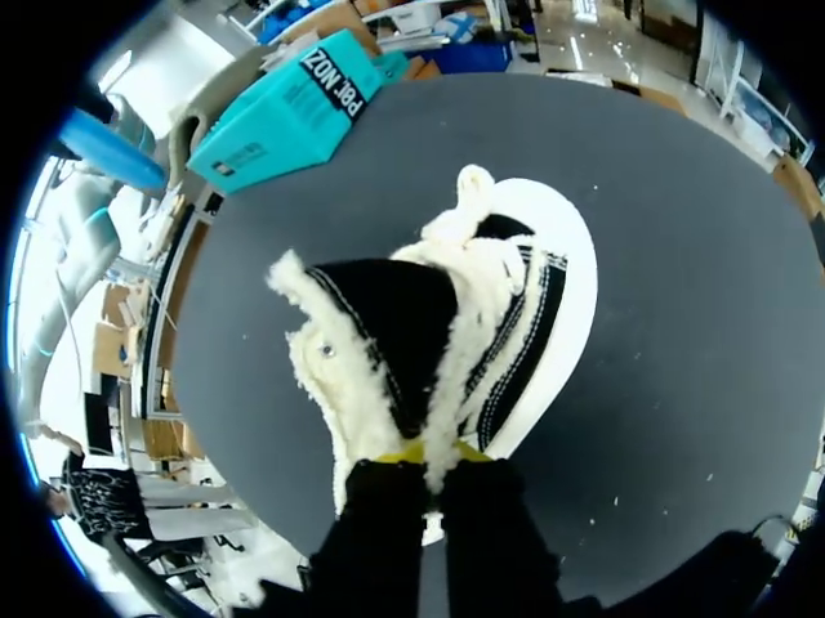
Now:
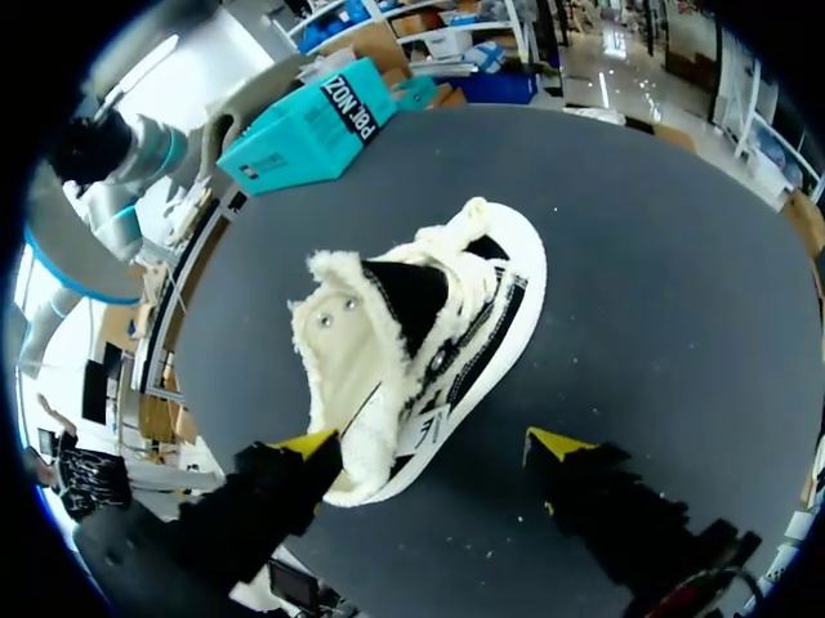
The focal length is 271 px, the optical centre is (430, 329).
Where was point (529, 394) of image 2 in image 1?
[595, 395]
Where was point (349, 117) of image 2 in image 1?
[334, 93]
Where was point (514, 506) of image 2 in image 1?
[586, 511]
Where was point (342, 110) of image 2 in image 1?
[325, 85]
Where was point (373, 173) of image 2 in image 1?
[369, 151]
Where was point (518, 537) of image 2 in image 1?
[592, 538]
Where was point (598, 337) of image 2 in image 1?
[656, 327]
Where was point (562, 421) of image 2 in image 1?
[628, 419]
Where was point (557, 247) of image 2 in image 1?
[603, 228]
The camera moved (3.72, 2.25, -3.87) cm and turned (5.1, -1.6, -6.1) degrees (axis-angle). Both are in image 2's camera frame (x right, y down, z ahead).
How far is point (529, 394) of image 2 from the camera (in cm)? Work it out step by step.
Same point in image 1: (595, 395)
Lens distortion: too large to triangulate
Depth ≈ 18.5 cm
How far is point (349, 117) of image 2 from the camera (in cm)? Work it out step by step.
Same point in image 1: (334, 93)
Lens distortion: too large to triangulate
Depth ≈ 32.8 cm
